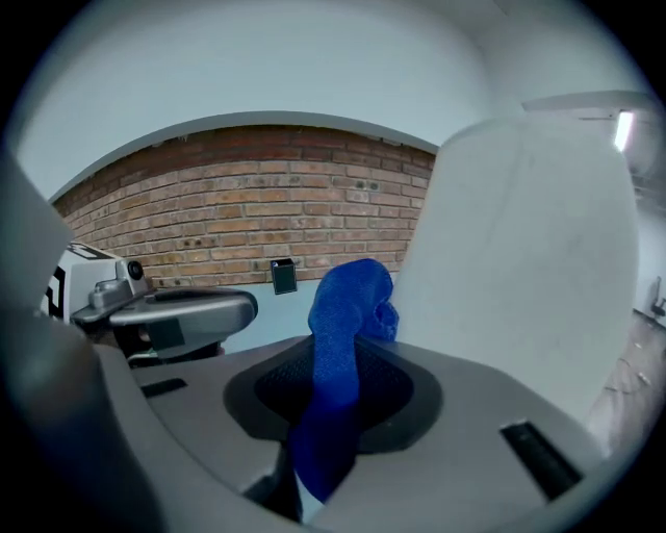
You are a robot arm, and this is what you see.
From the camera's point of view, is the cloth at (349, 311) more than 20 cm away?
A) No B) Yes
A
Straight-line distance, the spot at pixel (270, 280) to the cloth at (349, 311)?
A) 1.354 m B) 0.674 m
B
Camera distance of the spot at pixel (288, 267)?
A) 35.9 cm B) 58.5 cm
B
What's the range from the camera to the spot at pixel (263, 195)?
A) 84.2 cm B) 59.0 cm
B
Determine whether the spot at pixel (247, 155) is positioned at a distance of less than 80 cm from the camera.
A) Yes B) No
A
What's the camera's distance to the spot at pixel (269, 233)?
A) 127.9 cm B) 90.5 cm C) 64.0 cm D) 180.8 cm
C
